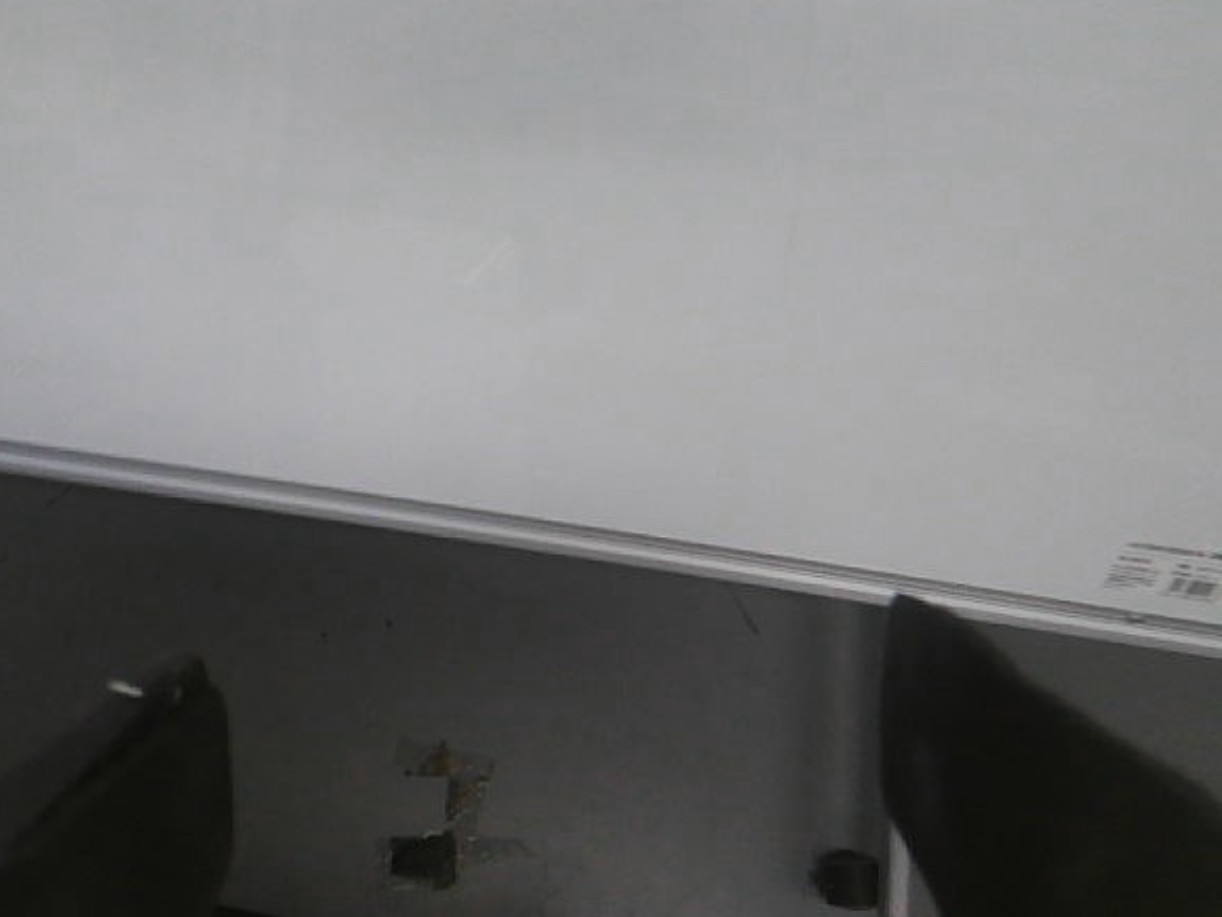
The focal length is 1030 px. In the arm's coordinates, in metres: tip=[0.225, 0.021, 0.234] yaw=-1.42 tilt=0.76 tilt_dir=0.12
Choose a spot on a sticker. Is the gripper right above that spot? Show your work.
Sticker: at (1164, 572)
Going straight down, the gripper lands at: (537, 859)
Offset right in the image ≈ 0.241 m
Offset up in the image ≈ 0.090 m
Image right, in the arm's axes = (cos(yaw), sin(yaw)) = (cos(-1.42), sin(-1.42)) = (0.150, -0.989)
Image up, in the arm's axes = (-sin(yaw), cos(yaw)) = (0.989, 0.150)
Move = offset right × image right + offset up × image up = 0.241 × (0.150, -0.989) + 0.090 × (0.989, 0.150) = (0.125, -0.225) m
Target = tip + move = (0.225, 0.021) + (0.125, -0.225) = (0.350, -0.204) m
Distance to move = √(0.125² + (-0.225)²) = 0.257 m
Lined up (within 0.02 m)? 0.257 ≥ 0.02, so no
